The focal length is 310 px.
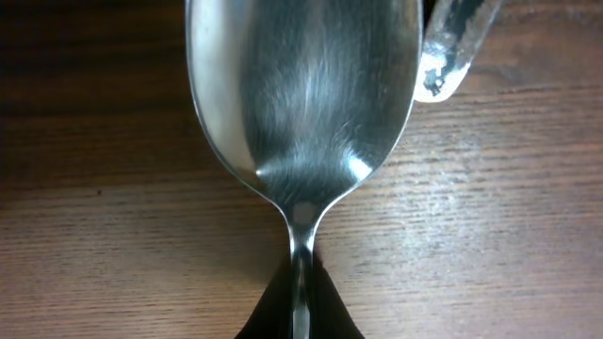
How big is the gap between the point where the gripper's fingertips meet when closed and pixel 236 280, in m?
0.020

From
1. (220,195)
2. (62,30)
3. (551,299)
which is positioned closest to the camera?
(62,30)

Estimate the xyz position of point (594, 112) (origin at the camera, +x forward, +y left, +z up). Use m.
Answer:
(0.071, -0.070, 0.013)

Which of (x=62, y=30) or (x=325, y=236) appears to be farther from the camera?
(x=325, y=236)

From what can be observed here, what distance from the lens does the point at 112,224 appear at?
8.5cm

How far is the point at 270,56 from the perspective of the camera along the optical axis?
0.205 feet

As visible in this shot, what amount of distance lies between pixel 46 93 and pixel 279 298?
0.228 ft

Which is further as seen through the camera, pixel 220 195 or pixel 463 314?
pixel 463 314

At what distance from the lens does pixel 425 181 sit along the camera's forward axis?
80 millimetres

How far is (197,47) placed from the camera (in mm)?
61

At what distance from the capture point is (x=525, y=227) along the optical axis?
89 mm

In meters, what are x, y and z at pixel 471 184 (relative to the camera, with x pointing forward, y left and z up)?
(0.081, -0.046, -0.004)

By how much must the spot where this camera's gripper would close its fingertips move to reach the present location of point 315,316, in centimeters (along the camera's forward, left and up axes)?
(-3.2, -0.4, 0.4)

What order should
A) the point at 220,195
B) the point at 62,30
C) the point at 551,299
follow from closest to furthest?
the point at 62,30 < the point at 220,195 < the point at 551,299

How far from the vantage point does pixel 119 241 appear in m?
0.088

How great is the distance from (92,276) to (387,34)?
10.8cm

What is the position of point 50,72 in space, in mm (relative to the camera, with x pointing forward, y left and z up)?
(65, 53, 20)

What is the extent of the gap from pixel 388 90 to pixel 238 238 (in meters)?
0.057

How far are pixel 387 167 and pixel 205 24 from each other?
5.2 centimetres

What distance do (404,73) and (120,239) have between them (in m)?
0.087

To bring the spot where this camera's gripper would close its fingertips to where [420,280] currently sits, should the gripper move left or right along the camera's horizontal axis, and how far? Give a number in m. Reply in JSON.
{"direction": "right", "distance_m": 0.040}

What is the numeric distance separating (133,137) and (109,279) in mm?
53

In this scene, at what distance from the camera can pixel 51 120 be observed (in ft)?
0.229

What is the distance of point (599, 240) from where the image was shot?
92 mm

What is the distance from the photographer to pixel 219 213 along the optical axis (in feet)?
0.275

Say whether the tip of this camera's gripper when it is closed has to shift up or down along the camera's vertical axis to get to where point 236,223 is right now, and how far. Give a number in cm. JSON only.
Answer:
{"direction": "up", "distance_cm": 1.9}

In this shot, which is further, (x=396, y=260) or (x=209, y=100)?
(x=396, y=260)
